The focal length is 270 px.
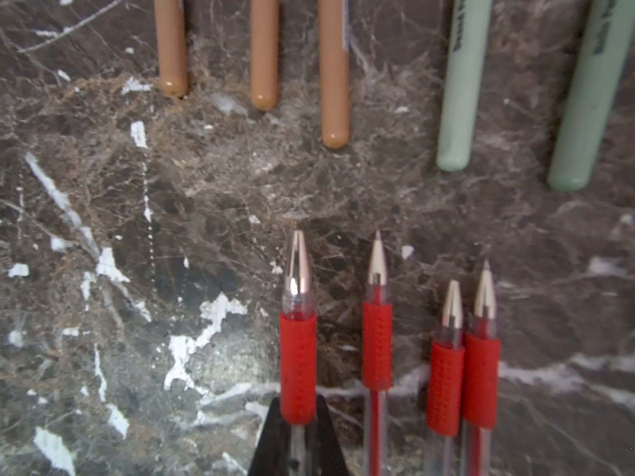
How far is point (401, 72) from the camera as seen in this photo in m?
0.106

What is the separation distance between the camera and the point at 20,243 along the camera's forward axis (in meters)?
0.114

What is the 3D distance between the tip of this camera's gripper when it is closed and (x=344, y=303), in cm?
3.4

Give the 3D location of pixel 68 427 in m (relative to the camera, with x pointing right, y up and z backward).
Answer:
(-0.118, -0.084, -0.116)

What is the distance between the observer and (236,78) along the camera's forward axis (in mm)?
108

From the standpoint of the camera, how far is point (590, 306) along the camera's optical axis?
106mm

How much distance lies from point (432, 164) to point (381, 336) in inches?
2.49

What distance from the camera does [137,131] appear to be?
0.362ft

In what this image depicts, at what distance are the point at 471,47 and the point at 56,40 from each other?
0.566ft

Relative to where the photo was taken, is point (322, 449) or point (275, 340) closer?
point (322, 449)

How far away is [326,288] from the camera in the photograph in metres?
0.109

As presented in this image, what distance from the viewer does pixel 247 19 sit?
10.7 centimetres

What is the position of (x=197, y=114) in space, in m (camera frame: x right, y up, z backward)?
(-0.051, 0.049, -0.109)

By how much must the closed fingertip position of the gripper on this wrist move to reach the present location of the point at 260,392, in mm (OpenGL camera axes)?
(-21, -10, -17)

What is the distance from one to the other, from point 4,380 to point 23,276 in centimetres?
5.0

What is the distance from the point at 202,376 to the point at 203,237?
0.057m

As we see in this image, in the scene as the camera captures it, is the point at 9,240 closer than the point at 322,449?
No

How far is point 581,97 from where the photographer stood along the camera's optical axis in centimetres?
9.7

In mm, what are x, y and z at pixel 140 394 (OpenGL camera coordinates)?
(-80, -66, -114)

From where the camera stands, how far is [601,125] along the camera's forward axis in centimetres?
9.6

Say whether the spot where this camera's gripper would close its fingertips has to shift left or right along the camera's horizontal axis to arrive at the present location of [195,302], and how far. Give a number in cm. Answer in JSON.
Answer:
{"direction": "left", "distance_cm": 4.9}

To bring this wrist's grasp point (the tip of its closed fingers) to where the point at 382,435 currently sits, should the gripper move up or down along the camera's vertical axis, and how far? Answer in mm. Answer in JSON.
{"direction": "down", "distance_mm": 20}

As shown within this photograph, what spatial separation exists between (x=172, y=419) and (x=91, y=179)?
0.350ft

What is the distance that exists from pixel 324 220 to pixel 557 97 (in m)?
0.092
